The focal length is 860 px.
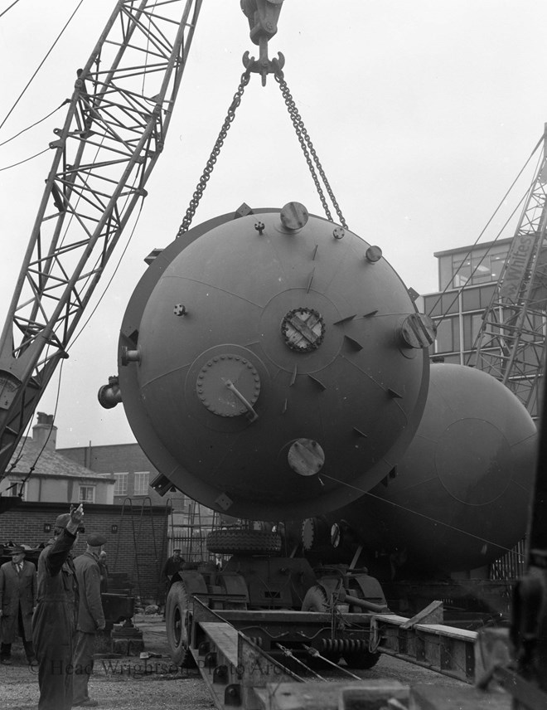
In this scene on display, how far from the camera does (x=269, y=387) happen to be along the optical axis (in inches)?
300

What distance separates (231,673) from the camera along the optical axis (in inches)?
203

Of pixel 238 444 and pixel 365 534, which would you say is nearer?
pixel 238 444

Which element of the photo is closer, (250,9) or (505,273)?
(250,9)

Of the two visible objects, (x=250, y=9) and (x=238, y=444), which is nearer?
(x=238, y=444)

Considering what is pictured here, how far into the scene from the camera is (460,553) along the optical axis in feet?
35.1

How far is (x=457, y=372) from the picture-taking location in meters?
11.0

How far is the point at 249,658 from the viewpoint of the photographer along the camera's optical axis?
484cm

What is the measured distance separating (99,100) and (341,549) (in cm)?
1063

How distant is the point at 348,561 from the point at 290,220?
4982 millimetres

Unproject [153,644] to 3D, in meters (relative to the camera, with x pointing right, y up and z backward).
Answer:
(-1.74, -4.19, -12.54)

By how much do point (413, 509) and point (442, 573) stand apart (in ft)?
4.27

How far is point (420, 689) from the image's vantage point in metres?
2.36

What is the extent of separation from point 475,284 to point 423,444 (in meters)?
34.1

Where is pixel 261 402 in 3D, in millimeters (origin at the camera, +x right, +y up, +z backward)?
(-106, -421, -7633)

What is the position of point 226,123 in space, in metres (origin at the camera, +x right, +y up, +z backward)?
(-0.58, 2.86, -10.69)

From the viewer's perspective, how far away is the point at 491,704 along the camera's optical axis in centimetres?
233

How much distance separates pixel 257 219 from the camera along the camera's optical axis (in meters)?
8.48

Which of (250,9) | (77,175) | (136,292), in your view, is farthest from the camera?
(77,175)

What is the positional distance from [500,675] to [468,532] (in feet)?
27.2

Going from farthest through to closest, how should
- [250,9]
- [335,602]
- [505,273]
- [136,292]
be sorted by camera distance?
1. [505,273]
2. [250,9]
3. [136,292]
4. [335,602]

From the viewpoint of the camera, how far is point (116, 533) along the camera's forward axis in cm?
2261

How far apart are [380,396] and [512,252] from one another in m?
30.6
